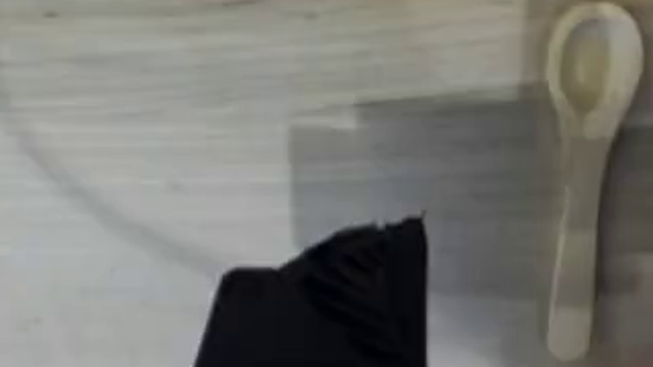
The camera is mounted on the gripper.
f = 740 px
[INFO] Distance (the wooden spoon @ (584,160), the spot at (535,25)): 4.1 cm
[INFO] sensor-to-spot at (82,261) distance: 24.5 cm
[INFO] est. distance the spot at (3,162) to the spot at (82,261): 3.8 cm
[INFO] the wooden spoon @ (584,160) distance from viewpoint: 20.5 cm
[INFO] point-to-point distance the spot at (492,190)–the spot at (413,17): 5.5 cm
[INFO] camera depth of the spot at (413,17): 19.9 cm
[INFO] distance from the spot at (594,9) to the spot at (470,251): 8.0 cm
